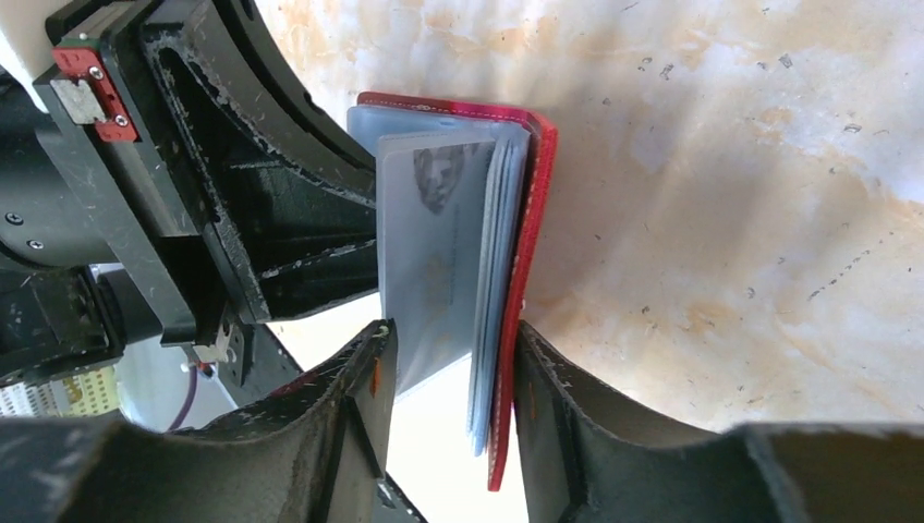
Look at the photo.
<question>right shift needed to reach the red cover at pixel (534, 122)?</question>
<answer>Yes</answer>
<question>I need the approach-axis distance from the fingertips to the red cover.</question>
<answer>Something like 2.2 inches.</answer>
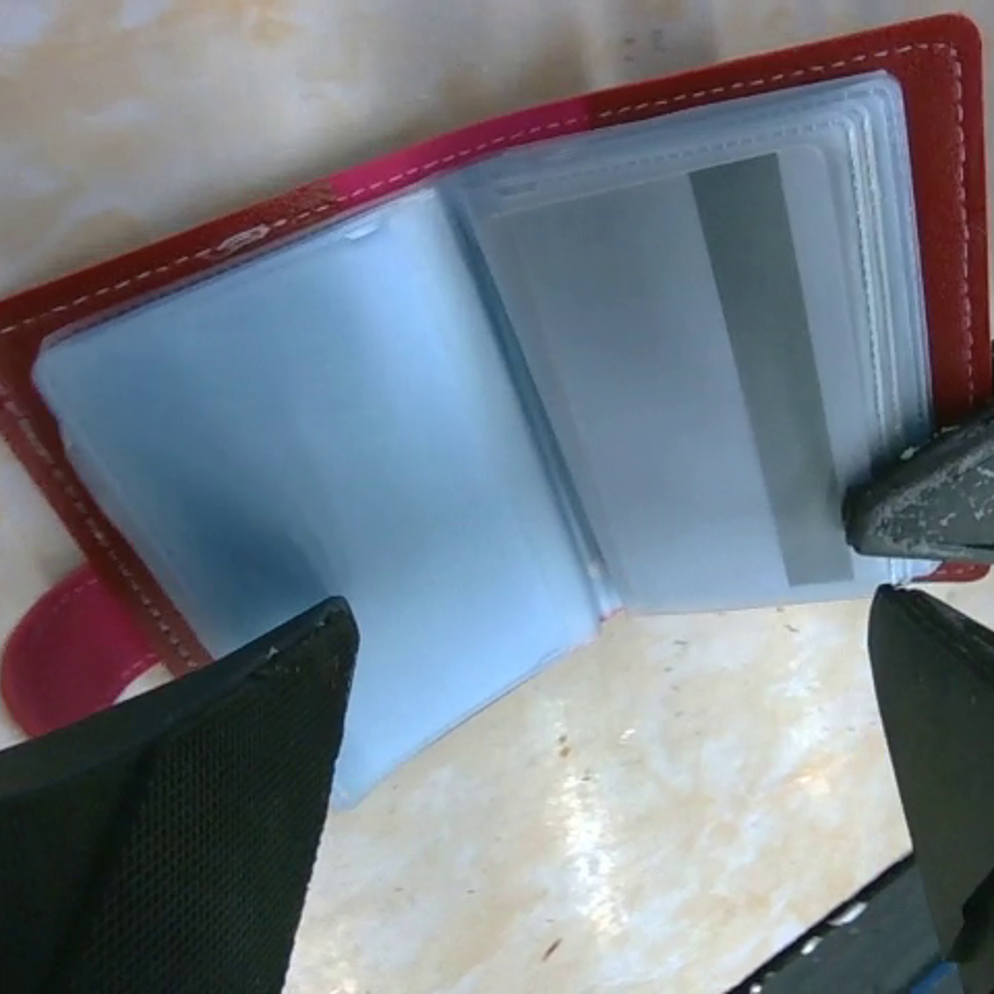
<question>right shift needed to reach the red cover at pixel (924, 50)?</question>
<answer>Yes</answer>
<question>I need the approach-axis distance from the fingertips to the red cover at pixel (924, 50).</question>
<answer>Something like 1.8 inches.</answer>
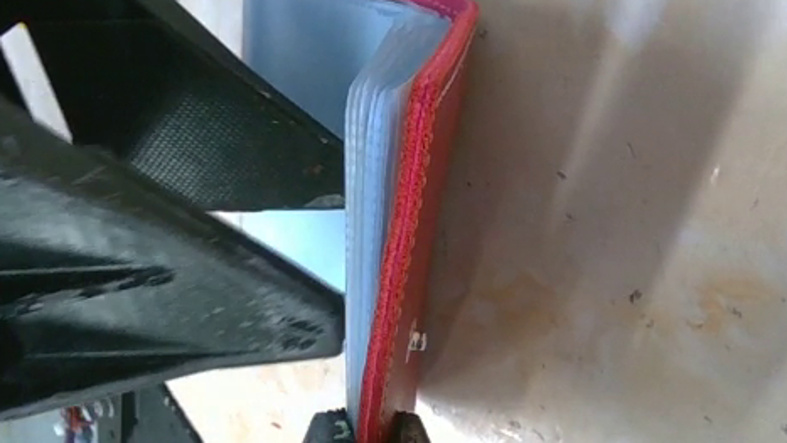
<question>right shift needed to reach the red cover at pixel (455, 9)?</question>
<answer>Yes</answer>
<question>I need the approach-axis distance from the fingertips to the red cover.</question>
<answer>Something like 2.7 inches.</answer>
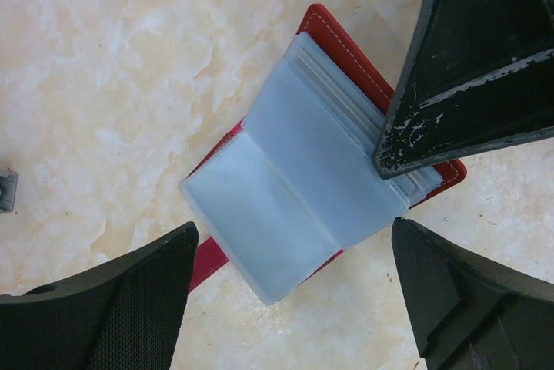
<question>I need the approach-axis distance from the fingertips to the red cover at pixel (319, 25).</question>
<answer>Something like 2.9 inches.</answer>
